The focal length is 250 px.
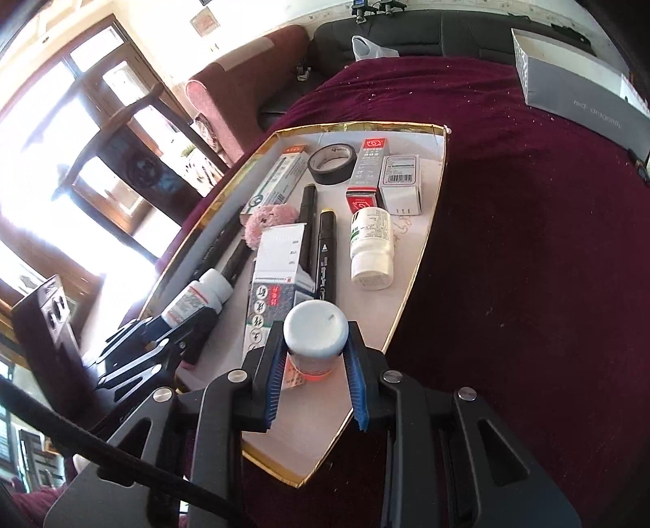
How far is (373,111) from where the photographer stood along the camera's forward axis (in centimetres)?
32.3

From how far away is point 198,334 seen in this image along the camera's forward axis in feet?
0.547

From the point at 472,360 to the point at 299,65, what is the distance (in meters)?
1.706

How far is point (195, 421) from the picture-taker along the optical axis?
0.204 ft

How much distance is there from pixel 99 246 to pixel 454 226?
10.207 ft

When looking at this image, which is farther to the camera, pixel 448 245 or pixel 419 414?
pixel 448 245

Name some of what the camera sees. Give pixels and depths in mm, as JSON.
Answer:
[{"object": "orange-red label", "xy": [315, 339], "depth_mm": 95}, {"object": "green label", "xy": [372, 248], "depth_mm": 163}]

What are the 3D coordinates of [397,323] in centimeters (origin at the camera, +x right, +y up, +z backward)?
(4.4, -2.9, -12.3)

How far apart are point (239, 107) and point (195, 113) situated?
1.963 m

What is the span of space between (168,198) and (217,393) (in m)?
0.684

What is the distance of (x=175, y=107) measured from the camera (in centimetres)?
226.5

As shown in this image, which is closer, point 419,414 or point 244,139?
point 419,414

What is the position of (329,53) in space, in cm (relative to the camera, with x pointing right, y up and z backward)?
(10.1, 128.1, -108.8)

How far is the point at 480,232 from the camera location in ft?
0.556

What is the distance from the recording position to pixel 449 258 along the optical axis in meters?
0.171

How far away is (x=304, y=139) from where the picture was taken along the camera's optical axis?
293mm

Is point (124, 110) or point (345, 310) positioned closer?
point (345, 310)

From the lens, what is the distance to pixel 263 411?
6.6 centimetres
